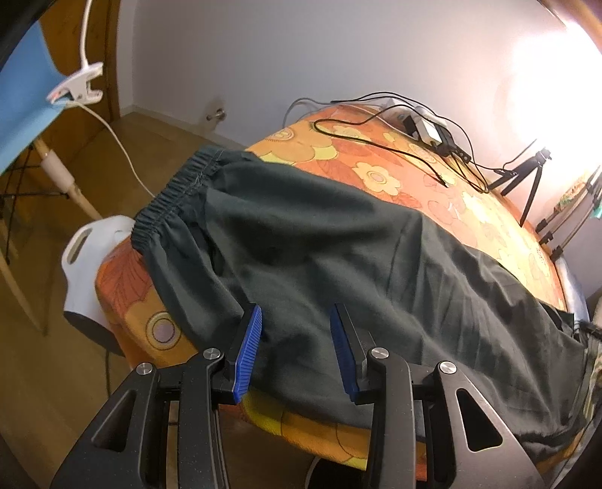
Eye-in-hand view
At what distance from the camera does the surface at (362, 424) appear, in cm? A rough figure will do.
9 cm
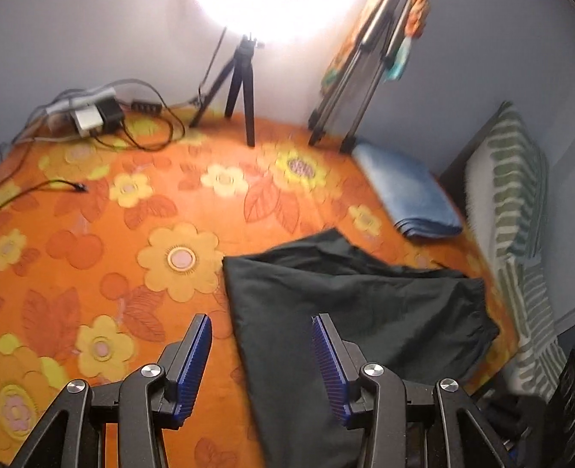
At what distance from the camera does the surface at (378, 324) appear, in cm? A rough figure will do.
31 cm
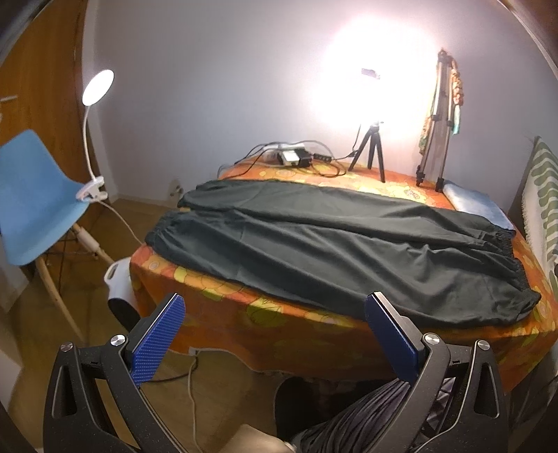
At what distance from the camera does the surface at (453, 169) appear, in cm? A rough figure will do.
58 cm
